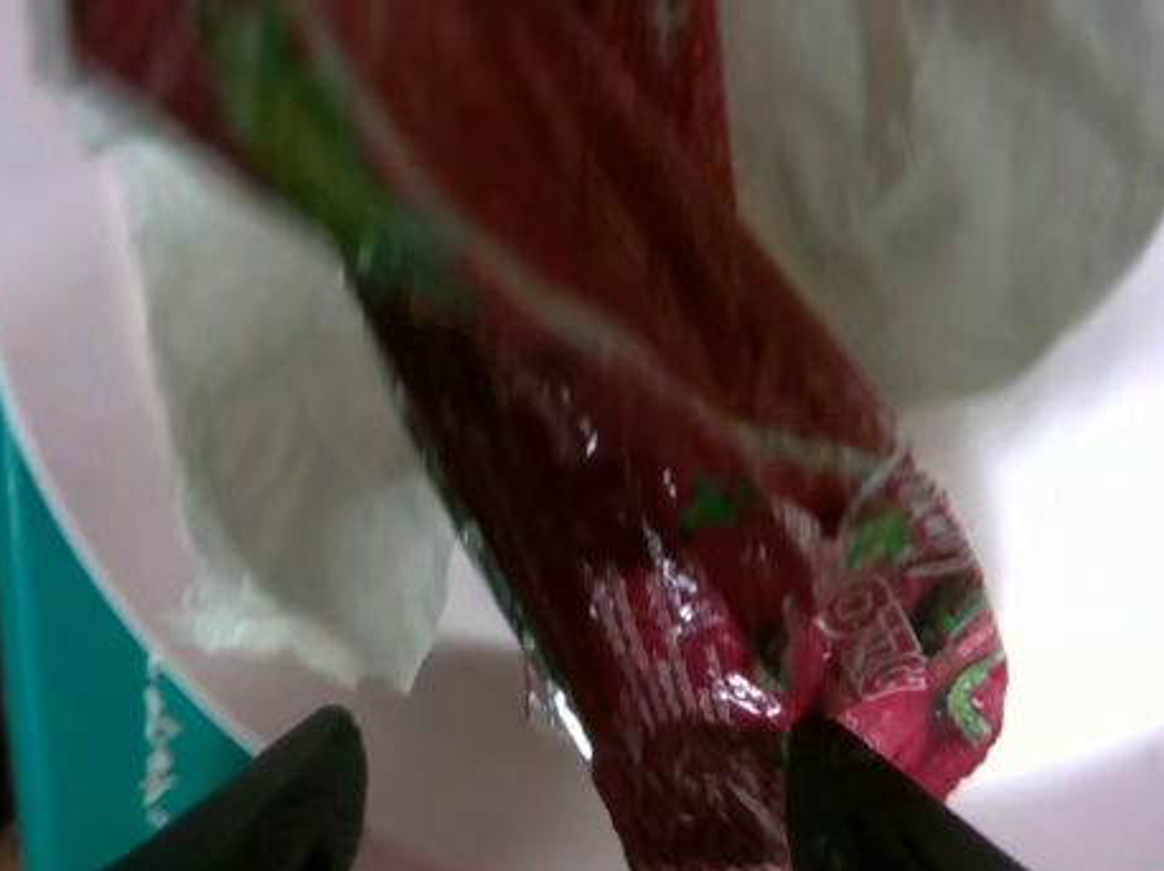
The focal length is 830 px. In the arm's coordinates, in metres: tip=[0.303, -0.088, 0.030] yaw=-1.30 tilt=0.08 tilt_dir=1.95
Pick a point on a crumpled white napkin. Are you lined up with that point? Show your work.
Crumpled white napkin: pixel (273, 483)
Going straight down, the gripper lands at: (570, 751)
Gap right in the picture ≈ -0.040 m
Gap up in the picture ≈ 0.023 m
Picture right, in the arm's axes = (cos(yaw), sin(yaw)) = (cos(-1.30), sin(-1.30)) = (0.267, -0.964)
Picture up, in the arm's axes = (-sin(yaw), cos(yaw)) = (0.964, 0.267)
Move = gap right · picture right + gap up · picture up = -0.040 · (0.267, -0.964) + 0.023 · (0.964, 0.267) = (0.011, 0.045) m
Goal = tip + move = (0.303, -0.088) + (0.011, 0.045) = (0.314, -0.043) m
Length of the move = √(0.011² + 0.045²) = 0.046 m
Lined up (within 0.02 m)? 0.046 ≥ 0.02, so no
